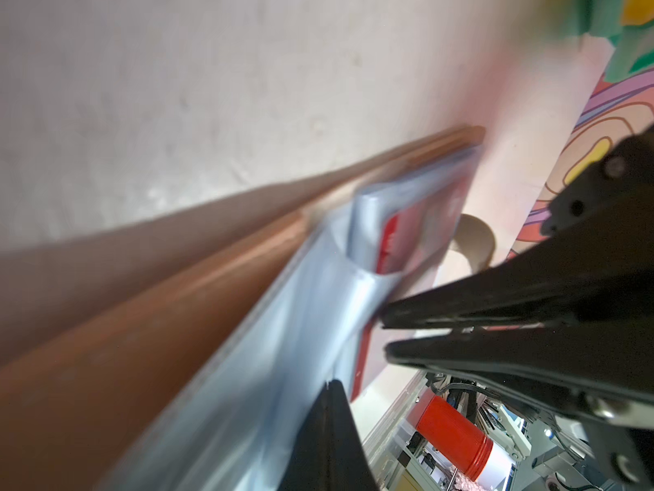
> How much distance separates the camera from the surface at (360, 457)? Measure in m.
It's 0.064 m away.
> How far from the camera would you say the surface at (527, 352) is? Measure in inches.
I'd say 2.8 in.
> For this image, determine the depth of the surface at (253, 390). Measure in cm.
About 6.5 cm from the camera.
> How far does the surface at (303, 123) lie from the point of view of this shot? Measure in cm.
It's roughly 4.7 cm from the lens.
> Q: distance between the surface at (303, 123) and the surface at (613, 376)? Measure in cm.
That's roughly 8.4 cm.
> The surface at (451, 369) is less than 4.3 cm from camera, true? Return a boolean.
False
